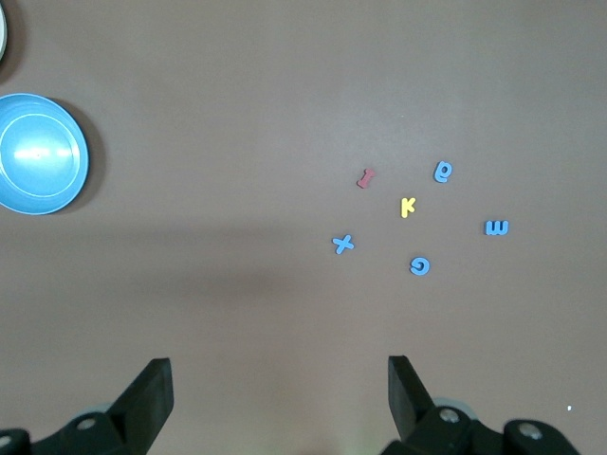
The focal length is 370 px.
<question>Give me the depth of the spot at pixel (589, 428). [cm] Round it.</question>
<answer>approx. 68 cm</answer>
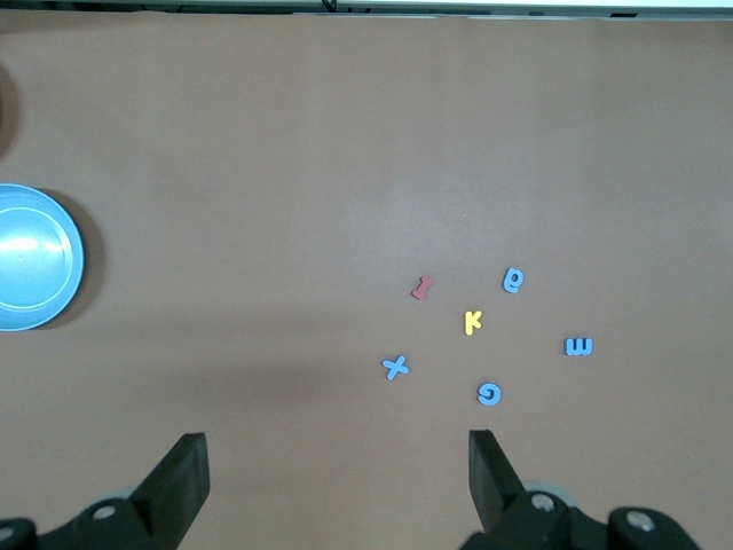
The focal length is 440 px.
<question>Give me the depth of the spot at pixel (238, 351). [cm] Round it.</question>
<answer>approx. 63 cm</answer>
